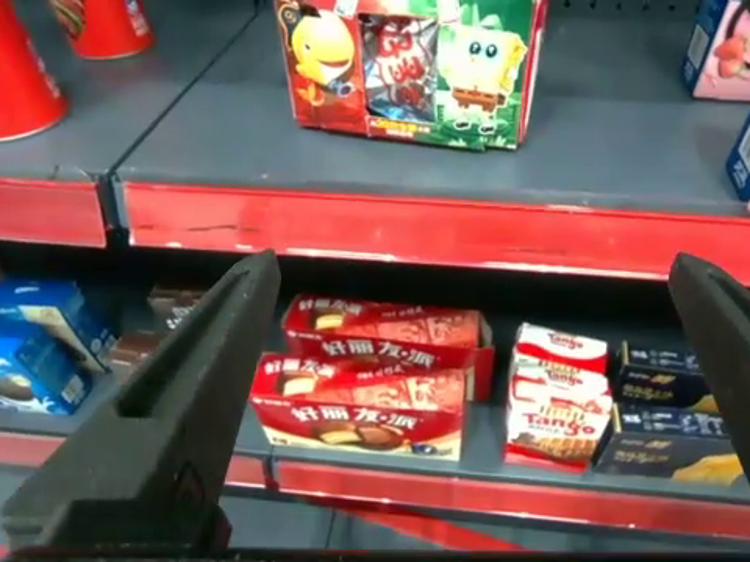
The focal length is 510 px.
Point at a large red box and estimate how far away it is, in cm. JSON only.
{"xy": [417, 336], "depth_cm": 62.8}
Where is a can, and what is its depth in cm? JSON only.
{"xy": [105, 24], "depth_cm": 43.2}
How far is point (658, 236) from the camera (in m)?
0.32
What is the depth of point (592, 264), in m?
0.34
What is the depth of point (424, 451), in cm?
64.4
